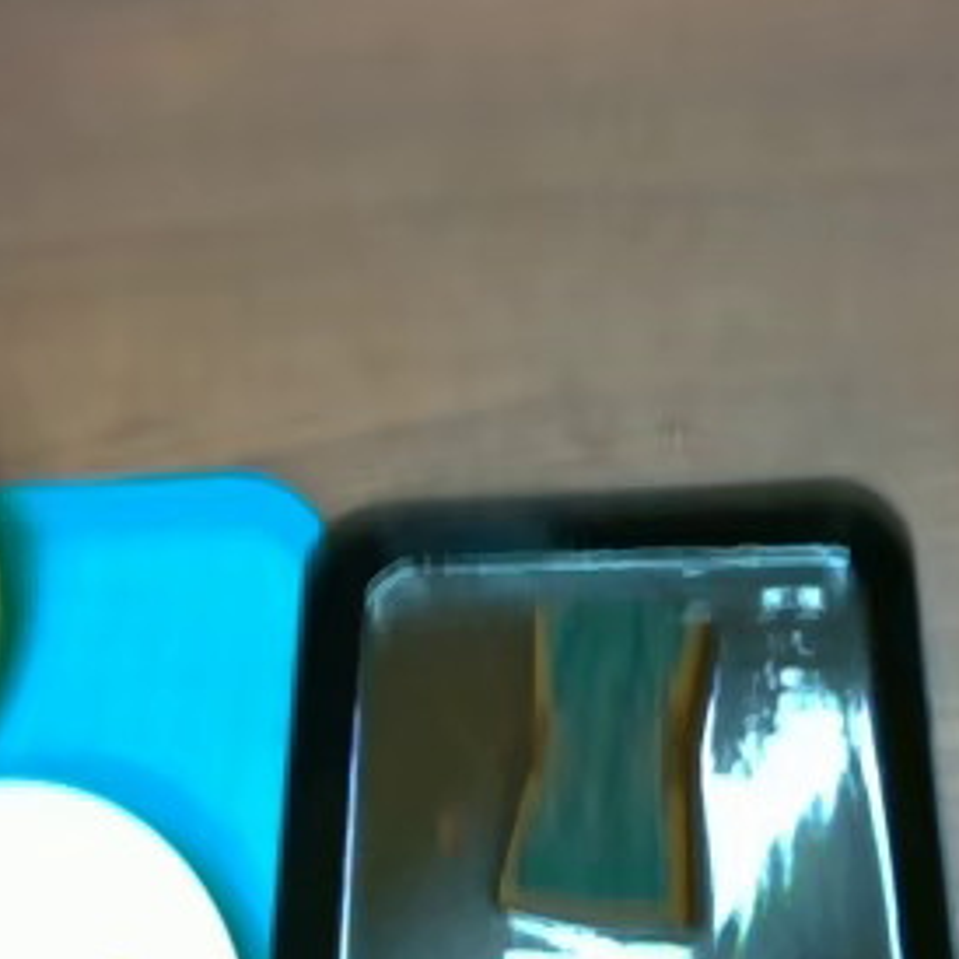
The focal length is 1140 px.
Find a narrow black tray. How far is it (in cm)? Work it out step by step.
Pixel: (316, 841)
Endpoints: (281, 850), (943, 850)
Apparent size = 943 - 281 = 662 px
True size ~ 20.3 cm
Distance = focal length * true size / apparent size = 1140 * 20.3 / 662 = 35.0 cm
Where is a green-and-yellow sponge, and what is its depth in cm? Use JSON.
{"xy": [614, 750], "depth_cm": 37.1}
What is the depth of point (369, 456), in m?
0.438
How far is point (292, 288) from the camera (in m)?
0.481
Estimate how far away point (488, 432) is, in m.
0.434
